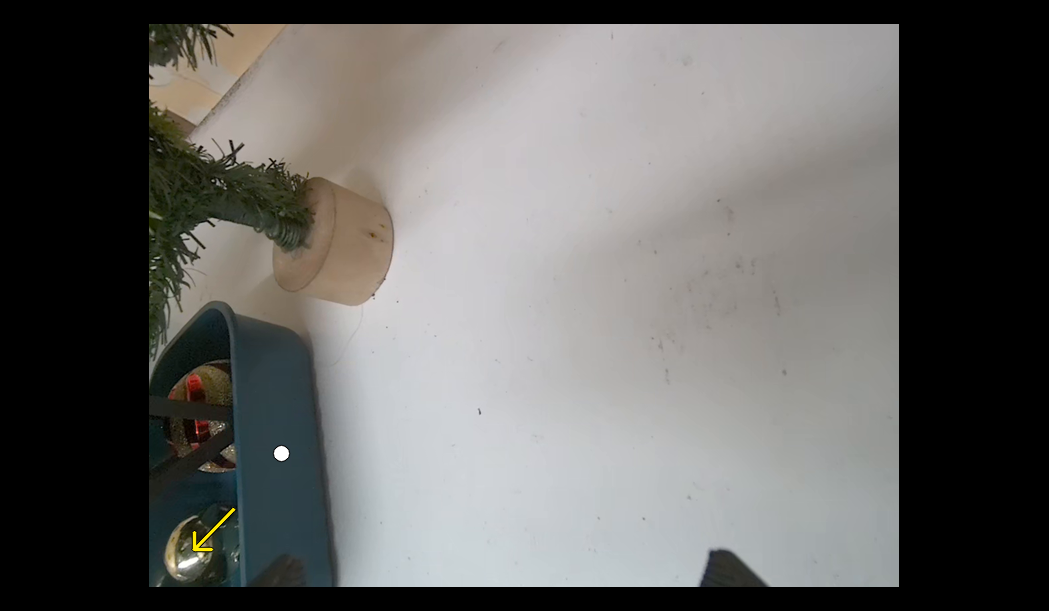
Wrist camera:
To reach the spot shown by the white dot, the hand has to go left.
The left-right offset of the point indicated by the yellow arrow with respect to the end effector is 23.3 centimeters left.
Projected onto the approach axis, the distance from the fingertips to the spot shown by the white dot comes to 17.5 centimeters.
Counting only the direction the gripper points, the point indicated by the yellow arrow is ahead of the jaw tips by 17.3 centimeters.
